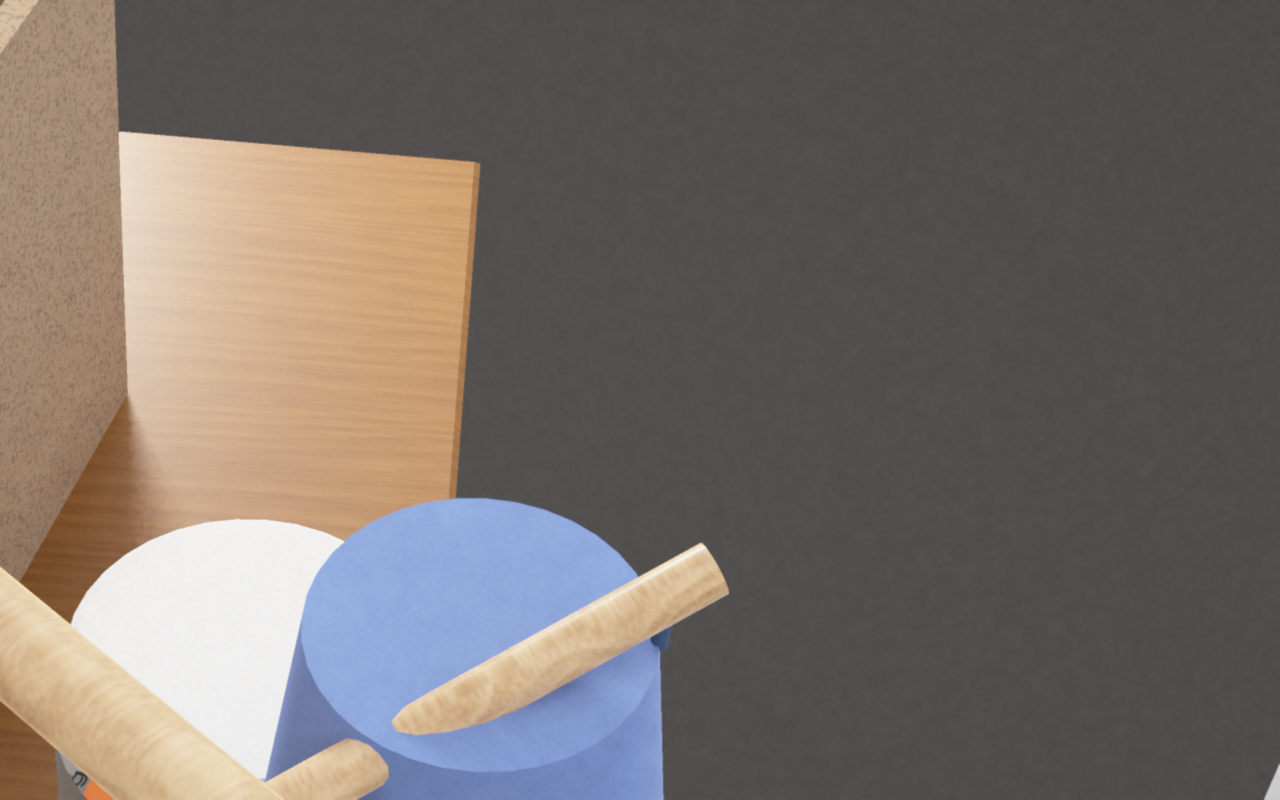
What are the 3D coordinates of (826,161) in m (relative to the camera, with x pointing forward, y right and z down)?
(2.128, 0.146, -0.186)

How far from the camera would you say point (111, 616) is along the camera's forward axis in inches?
22.14

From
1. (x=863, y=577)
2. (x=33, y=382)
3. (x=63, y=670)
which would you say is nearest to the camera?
(x=63, y=670)

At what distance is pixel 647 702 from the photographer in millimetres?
425

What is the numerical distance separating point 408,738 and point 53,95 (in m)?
0.301

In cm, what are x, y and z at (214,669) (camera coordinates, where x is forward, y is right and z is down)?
(55.5, -8.7, 5.5)

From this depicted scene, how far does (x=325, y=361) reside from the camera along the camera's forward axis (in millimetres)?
805

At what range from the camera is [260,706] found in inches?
21.64

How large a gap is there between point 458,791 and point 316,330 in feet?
1.367

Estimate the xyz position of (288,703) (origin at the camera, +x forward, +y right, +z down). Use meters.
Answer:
(0.432, -0.056, 0.048)

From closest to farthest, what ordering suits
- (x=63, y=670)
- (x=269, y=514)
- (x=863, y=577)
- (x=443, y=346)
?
(x=63, y=670), (x=269, y=514), (x=443, y=346), (x=863, y=577)

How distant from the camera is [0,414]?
68.4 cm

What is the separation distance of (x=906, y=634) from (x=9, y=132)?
47.62 inches

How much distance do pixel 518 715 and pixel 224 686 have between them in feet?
0.495

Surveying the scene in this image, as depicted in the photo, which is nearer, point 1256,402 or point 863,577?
point 863,577

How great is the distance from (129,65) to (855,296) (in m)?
0.596

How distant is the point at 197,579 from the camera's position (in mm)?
572

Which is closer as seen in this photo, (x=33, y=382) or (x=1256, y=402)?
(x=33, y=382)

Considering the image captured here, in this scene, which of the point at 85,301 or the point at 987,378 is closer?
the point at 85,301

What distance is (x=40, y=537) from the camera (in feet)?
2.430

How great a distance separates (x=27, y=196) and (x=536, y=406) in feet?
4.070

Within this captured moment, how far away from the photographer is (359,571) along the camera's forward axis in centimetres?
43.4

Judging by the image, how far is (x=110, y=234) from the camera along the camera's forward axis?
2.410 feet
